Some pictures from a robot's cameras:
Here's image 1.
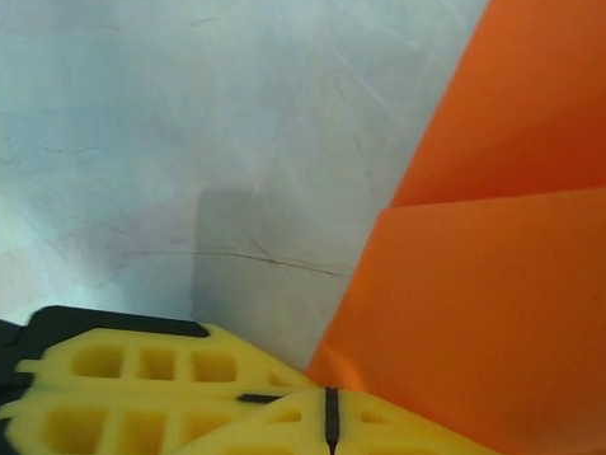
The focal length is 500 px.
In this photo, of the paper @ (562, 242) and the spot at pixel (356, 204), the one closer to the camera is the paper @ (562, 242).
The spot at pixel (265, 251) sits 0.12 metres from the camera.
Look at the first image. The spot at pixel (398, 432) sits 0.07 metres from the camera.
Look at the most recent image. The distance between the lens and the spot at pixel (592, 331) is 0.06 metres.
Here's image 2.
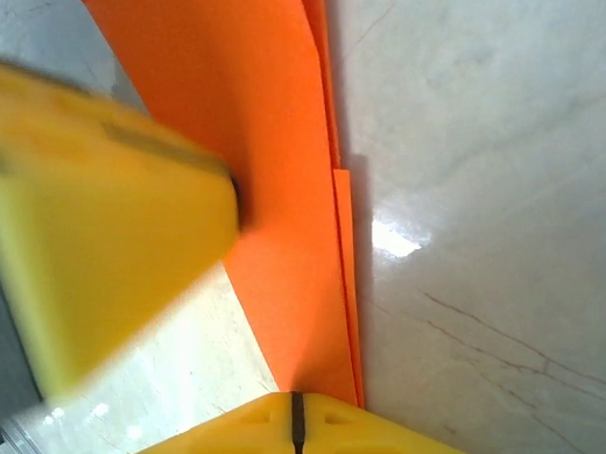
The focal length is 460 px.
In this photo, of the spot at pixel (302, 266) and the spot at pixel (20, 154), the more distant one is the spot at pixel (302, 266).
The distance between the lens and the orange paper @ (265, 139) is 0.08 metres.
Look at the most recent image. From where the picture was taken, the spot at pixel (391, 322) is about 0.07 metres away.
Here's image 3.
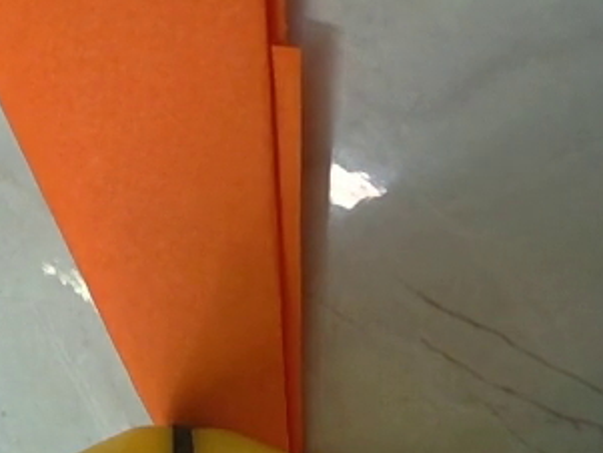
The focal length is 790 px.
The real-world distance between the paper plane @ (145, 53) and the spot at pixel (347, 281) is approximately 0.03 metres.
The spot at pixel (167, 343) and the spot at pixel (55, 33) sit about 0.04 metres from each other.
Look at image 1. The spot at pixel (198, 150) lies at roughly 0.12 metres from the camera.
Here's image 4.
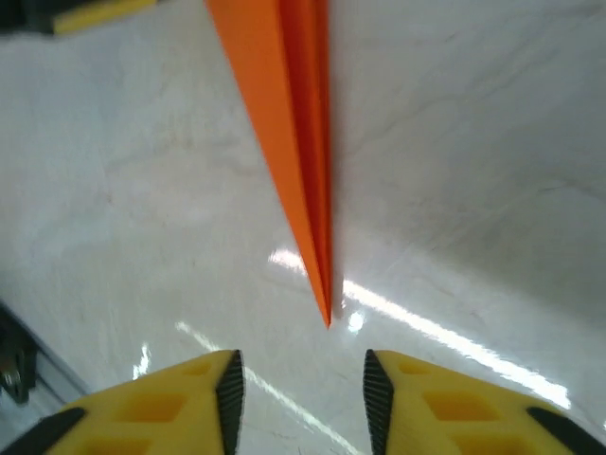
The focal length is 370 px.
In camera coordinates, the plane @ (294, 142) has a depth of 0.15 metres.
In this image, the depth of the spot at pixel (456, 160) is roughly 0.12 metres.
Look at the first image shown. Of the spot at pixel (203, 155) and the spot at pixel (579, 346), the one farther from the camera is the spot at pixel (203, 155).
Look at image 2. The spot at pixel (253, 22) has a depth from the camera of 0.07 metres.
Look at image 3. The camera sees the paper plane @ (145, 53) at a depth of 0.07 metres.
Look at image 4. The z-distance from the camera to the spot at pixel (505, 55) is 0.11 metres.
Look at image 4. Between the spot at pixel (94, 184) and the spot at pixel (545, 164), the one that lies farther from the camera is the spot at pixel (94, 184).
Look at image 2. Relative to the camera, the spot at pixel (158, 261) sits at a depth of 0.07 metres.
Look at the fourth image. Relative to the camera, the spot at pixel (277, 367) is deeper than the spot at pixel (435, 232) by 0.05 metres.
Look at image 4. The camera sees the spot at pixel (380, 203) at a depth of 0.14 metres.
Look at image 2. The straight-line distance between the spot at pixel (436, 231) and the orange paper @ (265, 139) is 0.03 metres.
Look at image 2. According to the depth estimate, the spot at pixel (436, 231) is 0.06 metres from the camera.
